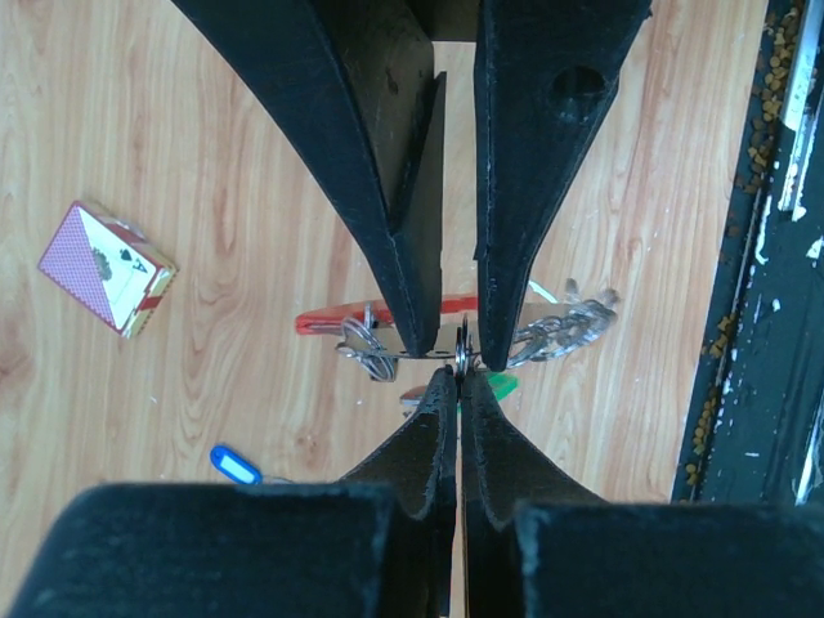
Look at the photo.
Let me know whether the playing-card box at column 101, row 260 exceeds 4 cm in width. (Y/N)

Y

